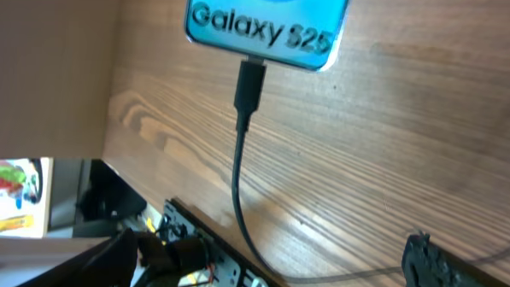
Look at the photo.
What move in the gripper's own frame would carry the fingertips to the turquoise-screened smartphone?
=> 0.4 cm right, 6.8 cm up, 6.0 cm forward
